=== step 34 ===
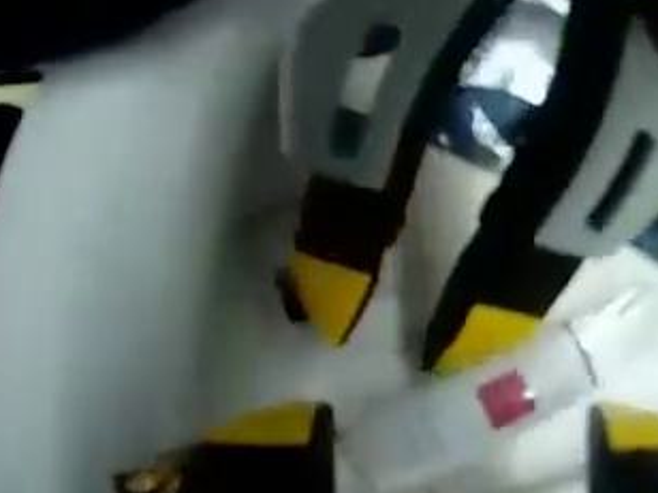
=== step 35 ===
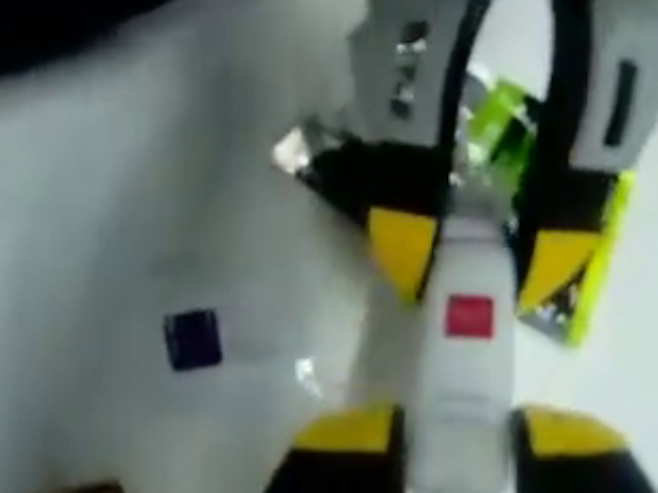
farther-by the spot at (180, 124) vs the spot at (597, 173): 9.0 cm
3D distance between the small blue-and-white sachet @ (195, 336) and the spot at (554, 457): 12.9 cm
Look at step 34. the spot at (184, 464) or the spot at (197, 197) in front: the spot at (184, 464)
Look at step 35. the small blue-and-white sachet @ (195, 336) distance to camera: 16.3 cm
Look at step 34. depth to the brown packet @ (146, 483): 15.2 cm
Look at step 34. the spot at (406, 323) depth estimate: 15.8 cm
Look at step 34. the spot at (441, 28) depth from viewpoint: 6.3 cm
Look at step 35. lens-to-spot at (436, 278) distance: 13.5 cm
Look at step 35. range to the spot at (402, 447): 10.5 cm
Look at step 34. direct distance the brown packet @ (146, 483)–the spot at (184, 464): 2.2 cm
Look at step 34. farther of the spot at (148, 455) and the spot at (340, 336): the spot at (148, 455)
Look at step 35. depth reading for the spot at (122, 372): 15.8 cm
